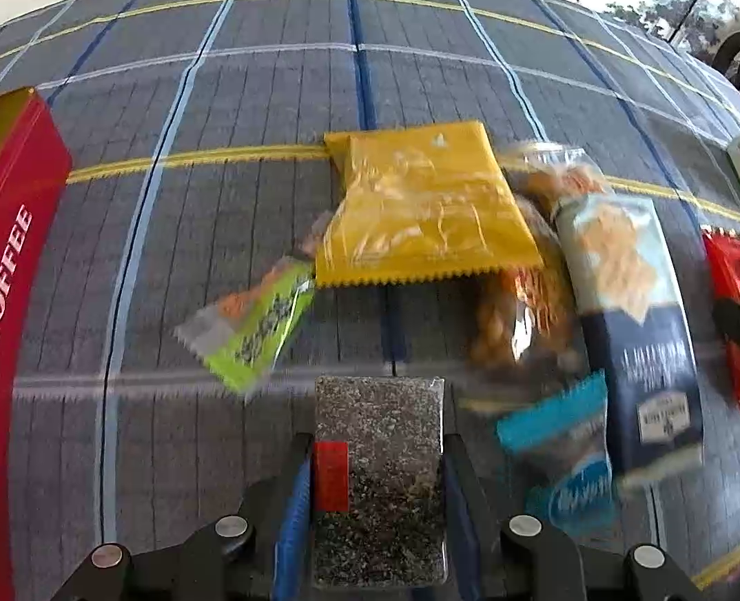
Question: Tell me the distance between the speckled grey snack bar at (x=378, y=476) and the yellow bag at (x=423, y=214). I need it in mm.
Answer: 84

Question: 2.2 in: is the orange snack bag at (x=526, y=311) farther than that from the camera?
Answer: Yes

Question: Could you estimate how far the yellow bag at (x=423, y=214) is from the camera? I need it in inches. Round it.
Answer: 6

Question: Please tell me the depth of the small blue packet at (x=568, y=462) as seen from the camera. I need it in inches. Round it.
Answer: 4

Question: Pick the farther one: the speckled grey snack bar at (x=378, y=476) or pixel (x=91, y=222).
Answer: pixel (x=91, y=222)

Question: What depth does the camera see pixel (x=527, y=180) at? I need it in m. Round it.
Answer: 0.18

